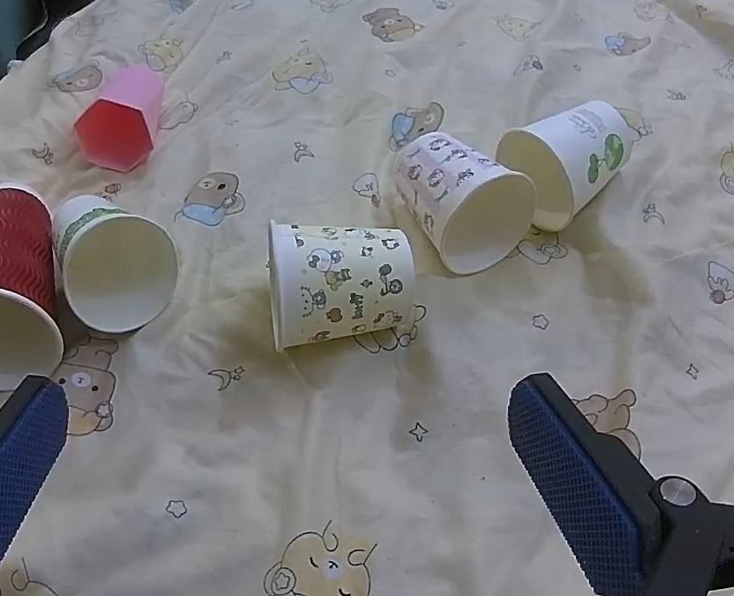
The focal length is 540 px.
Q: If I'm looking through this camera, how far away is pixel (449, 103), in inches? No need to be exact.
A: 16in
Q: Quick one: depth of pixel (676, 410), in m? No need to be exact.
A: 0.25m
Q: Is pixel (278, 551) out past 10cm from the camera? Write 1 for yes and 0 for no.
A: 1
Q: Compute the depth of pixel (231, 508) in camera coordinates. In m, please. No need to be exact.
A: 0.23m
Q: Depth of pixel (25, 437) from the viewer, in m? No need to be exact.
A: 0.09m
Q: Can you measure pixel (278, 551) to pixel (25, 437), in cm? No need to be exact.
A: 16cm
